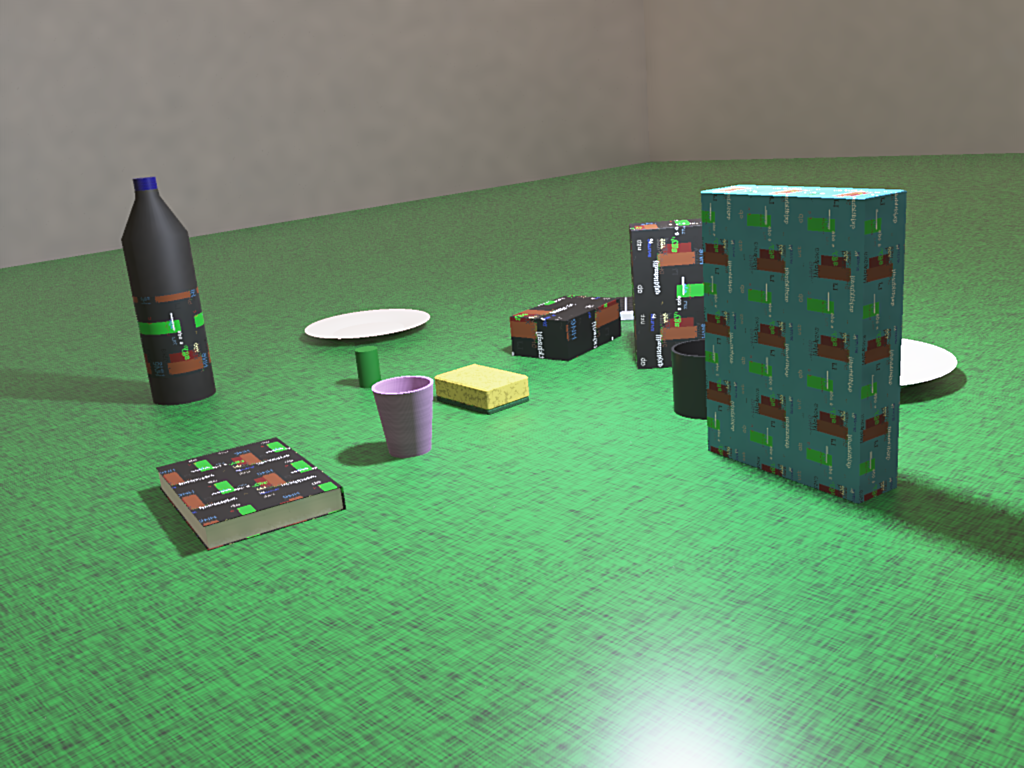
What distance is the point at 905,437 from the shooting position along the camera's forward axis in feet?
3.25

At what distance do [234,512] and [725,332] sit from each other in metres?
0.50

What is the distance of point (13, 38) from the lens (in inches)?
116.97

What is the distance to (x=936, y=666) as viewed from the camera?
1.994ft

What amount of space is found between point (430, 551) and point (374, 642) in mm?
145

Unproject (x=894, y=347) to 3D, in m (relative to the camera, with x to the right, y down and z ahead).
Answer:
(0.333, -0.032, 0.830)

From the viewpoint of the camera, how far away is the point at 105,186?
323.2 centimetres

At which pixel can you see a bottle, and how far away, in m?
[166,300], 1.301 m

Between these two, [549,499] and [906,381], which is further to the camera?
[906,381]

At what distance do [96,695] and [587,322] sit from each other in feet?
3.00

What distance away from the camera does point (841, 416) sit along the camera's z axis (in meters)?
0.84

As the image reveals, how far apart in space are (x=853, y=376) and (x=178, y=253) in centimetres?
90.5

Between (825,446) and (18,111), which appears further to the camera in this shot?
(18,111)

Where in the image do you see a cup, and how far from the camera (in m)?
[406, 414], 1.036 m

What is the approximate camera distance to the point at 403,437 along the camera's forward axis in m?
1.05

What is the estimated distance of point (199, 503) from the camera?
91.2cm

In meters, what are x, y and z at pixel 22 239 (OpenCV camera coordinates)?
(-1.576, -0.465, 3.072)

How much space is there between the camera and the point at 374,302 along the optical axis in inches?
76.99

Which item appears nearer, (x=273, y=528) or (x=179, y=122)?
(x=273, y=528)
